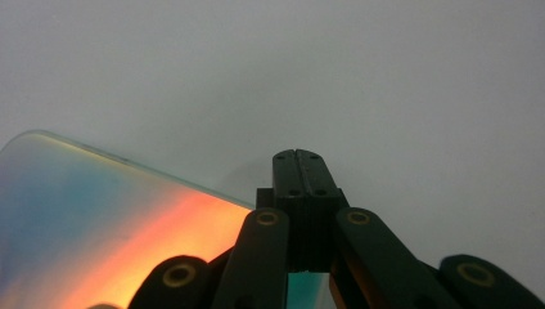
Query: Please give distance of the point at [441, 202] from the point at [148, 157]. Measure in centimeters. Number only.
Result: 13.0
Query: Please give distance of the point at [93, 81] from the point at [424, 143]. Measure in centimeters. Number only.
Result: 17.1
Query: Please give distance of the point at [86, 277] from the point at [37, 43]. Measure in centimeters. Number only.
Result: 14.1
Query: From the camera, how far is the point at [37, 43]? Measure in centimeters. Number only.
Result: 16.2
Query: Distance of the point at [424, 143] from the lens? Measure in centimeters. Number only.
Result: 12.8
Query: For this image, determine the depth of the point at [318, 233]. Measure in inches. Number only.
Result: 3.0
